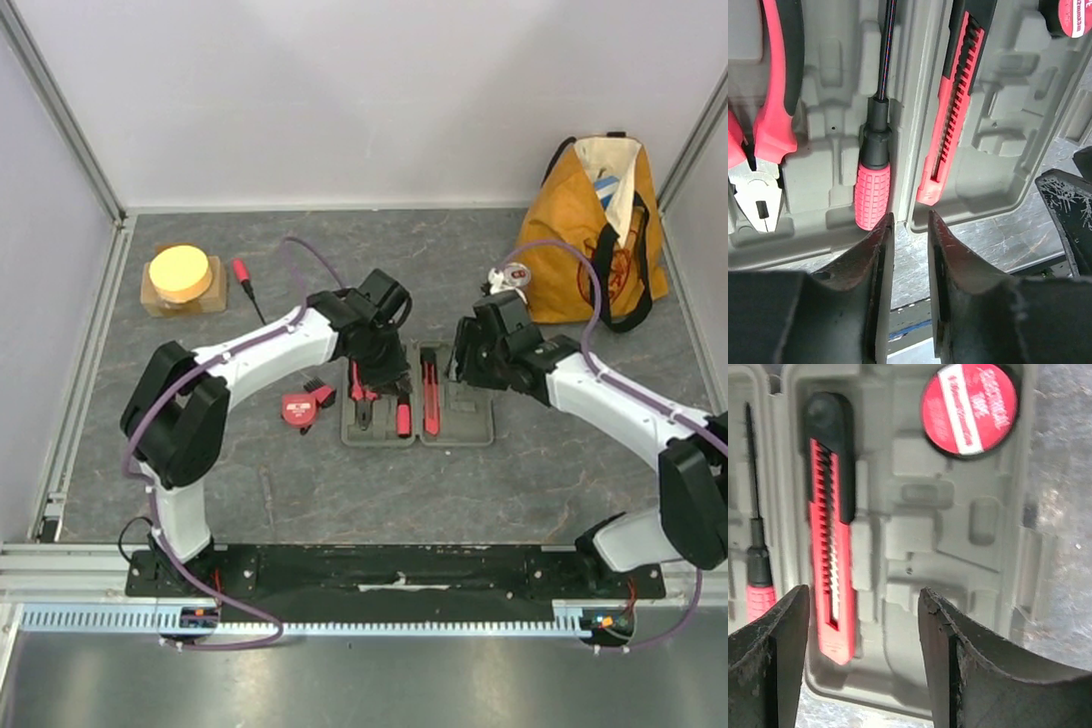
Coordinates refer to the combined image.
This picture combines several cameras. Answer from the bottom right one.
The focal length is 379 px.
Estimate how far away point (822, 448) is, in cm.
20.2
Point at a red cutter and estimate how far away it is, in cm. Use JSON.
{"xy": [829, 539], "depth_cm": 21.5}
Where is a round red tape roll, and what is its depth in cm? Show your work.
Position in the image: (969, 406)
Edge pixels: (922, 407), (1017, 407)
Size in the image = 1017 - 922 = 95 px
Real size ~ 4.2 cm
Depth = focal length * real size / size in the image = 379 * 4.2 / 95 = 16.8 cm
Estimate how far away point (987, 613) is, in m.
0.212
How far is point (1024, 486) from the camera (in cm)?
17.9
